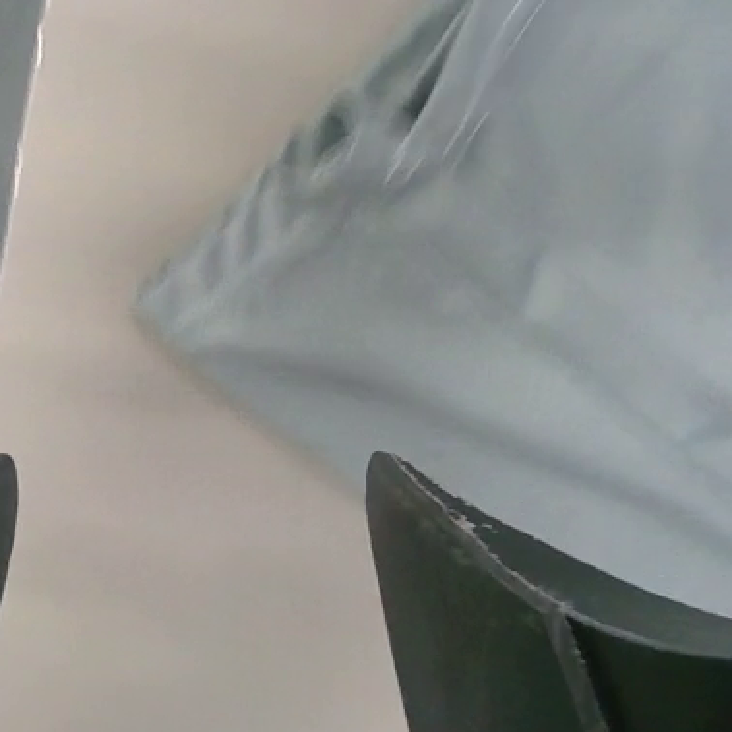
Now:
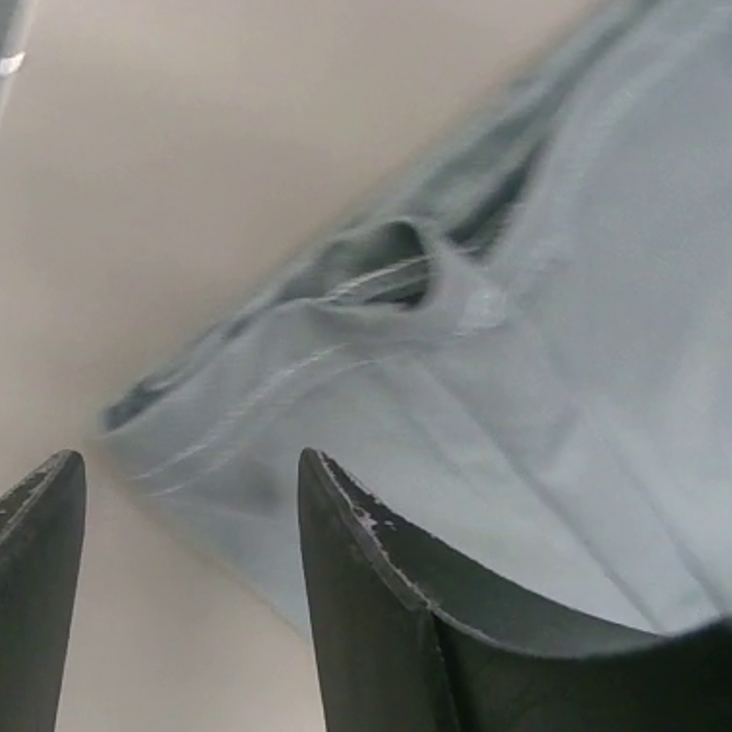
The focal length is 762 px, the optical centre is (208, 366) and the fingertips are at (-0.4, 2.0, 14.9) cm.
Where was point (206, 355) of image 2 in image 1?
[210, 237]
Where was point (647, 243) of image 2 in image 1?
[584, 95]
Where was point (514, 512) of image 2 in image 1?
[511, 349]
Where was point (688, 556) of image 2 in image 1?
[699, 382]
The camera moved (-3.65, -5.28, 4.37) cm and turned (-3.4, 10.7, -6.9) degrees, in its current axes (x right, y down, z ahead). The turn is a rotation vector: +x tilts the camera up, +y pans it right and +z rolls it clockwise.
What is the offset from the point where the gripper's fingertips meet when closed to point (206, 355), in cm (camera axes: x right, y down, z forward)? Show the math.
Match in image 1: (210, 237)
Lens distortion: small
With the camera's turn undone = (210, 237) rotated by (3.4, -10.7, 6.9) degrees = (84, 180)
Parallax in y = 180 − 355 = -175 px
Pixels from centre = 180 − 366 = -186 px
Depth = (focal length × move down − pixels from centre × move ahead) / parallax = (762 × (-5.28) − (-186) × 4.37) / (-175) = (-4023.36 − (-812.82)) / (-175) = -3210.54 / (-175) = 18.3 cm
Right of the camera = (x − centre x) × depth / focal length = (206 − 208) × 18.3 / 762 = 0.0 cm
Down from the camera = (y − centre y) × depth / focal length = (355 − 366) × 18.3 / 762 = -0.3 cm
From the fingertips = (right, down, depth) − fingertips = (0.0, -0.3, 18.3) − (-0.4, 2.0, 14.9) = (0.4, -2.3, 3.4) cm
Between the fingers? no
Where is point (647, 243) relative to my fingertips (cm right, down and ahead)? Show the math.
Match in image 1: (584, 95)
Lens distortion: small
With the camera's turn undone = (584, 95) rotated by (3.4, -10.7, 6.9) degrees = (456, 102)
Parallax in x = 456 − 647 = -191 px
Pixels from centre = 456 − 208 = 248 px
Depth = (focal length × move right − pixels from centre × move ahead) / parallax = (762 × (-3.65) − 248 × 4.37) / (-191) = (-2781.3 − 1083.76) / (-191) = -3865.06 / (-191) = 20.2 cm
Right of the camera ≈ 11.8 cm
Down from the camera ≈ -3.3 cm
From the fingertips = (right, down, depth) − fingertips = (11.8, -3.3, 20.2) − (-0.4, 2.0, 14.9) = (12.2, -5.3, 5.3) cm
Between the fingers? no
